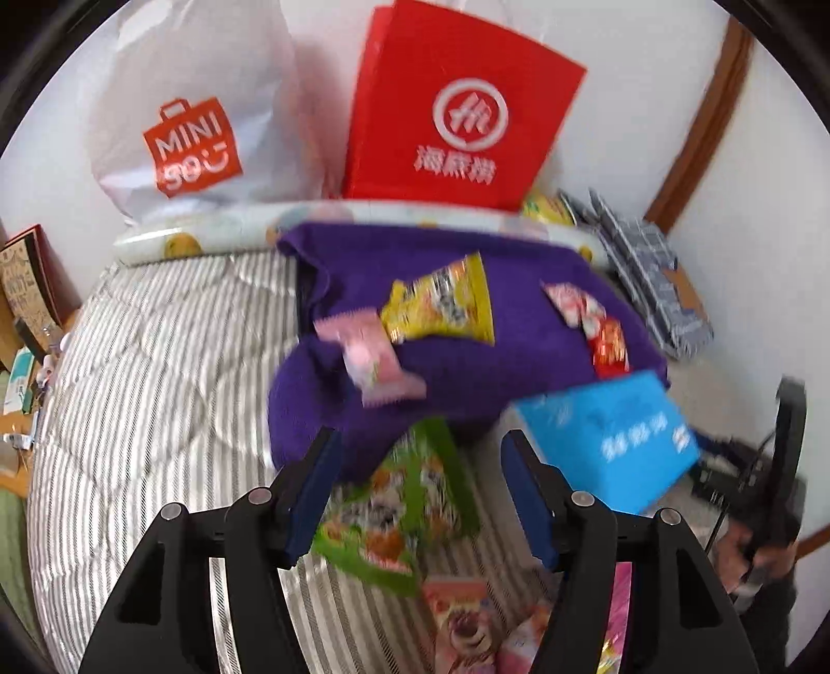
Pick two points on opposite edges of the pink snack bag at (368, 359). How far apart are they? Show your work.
Physical size ≈ 3.1 cm
Opposite edges: (348, 373), (391, 345)
Apparent size = √((391 − 348)² + (373 − 345)²) = 51 px
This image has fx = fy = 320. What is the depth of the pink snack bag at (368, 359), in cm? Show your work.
Depth = focal length × physical size ÷ apparent size = 320 × 3.1 ÷ 51 = 19.5 cm
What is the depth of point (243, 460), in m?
0.154
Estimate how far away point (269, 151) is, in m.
0.223
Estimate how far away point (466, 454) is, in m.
0.190
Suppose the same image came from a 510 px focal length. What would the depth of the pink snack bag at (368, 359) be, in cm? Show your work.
Depth = focal length × physical size ÷ apparent size = 510 × 3.1 ÷ 51 = 31.0 cm
